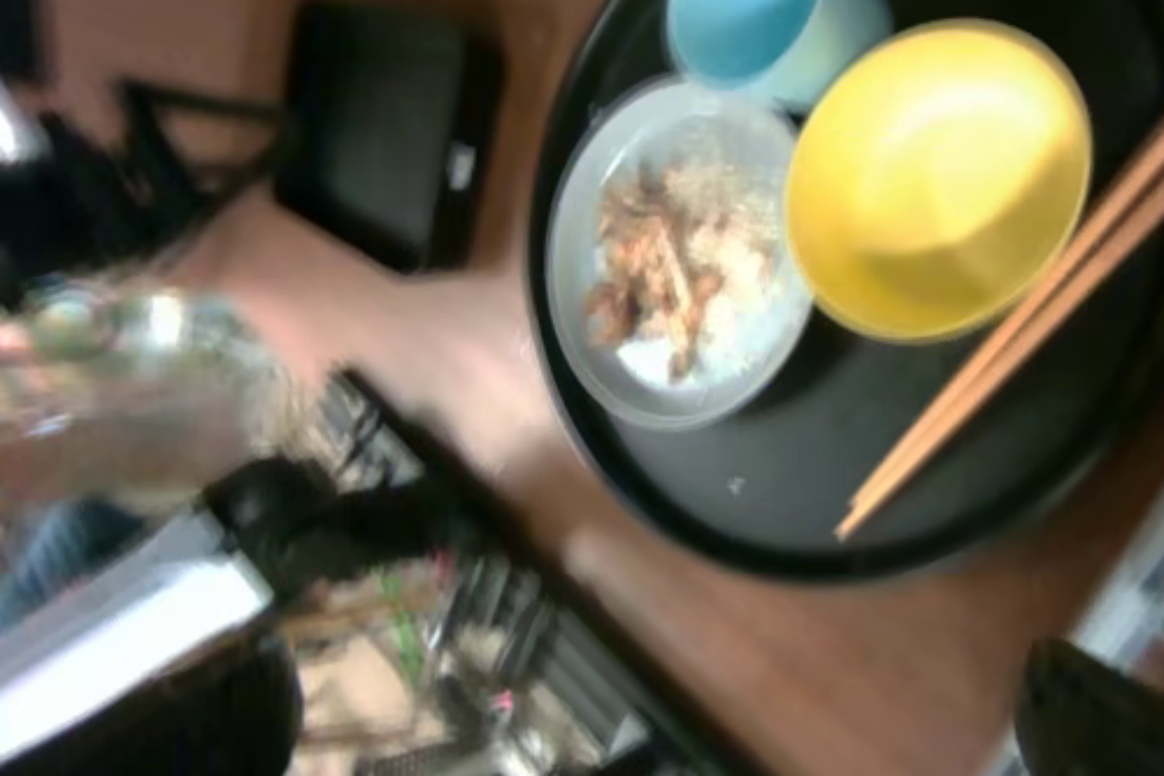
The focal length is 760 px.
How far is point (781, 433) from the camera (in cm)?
39.1
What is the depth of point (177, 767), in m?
0.072
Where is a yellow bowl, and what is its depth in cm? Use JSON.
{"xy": [942, 166], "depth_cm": 33.0}
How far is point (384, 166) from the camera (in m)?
0.626
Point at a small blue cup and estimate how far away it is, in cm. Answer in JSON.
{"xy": [765, 36], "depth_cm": 32.8}
